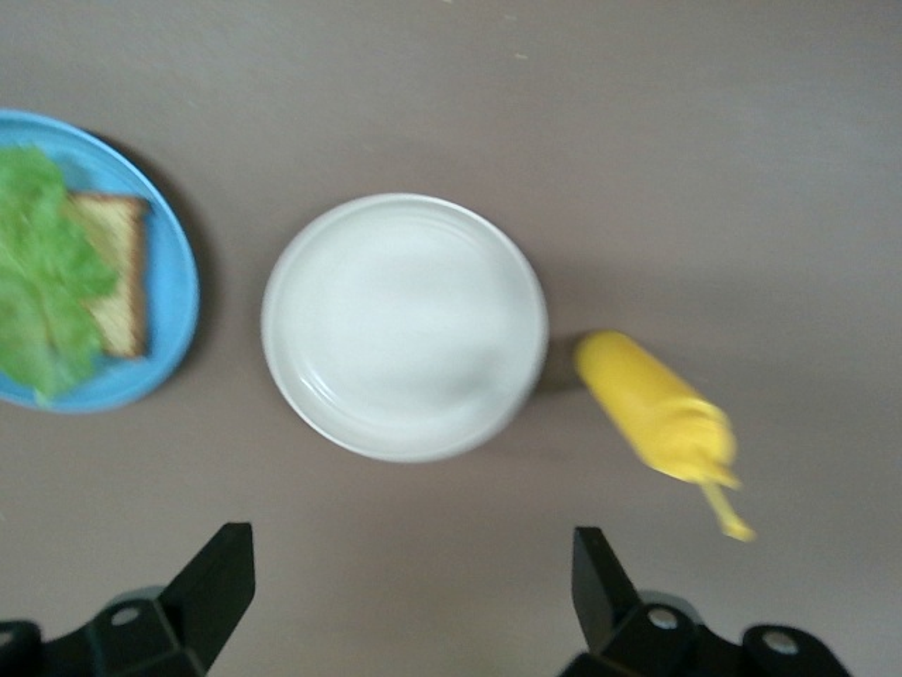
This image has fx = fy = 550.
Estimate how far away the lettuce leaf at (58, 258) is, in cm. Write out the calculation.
Real span ≈ 15.4 cm
Endpoints: (58, 168), (58, 394)
Span in pixels = 394 - 168 = 226 px
Distance from the camera = focal length × real span / span in pixels = 550 × 15.4 / 226 = 37.5 cm
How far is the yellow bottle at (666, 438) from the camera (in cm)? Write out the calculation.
Real span ≈ 4.8 cm
Endpoints: (645, 463), (702, 399)
Span in pixels = √((702 - 645)² + (463 - 399)²) = 86 px
Distance from the camera = focal length × real span / span in pixels = 550 × 4.8 / 86 = 30.7 cm
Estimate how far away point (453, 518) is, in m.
0.465
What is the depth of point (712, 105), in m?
0.373
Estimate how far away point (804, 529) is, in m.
0.491
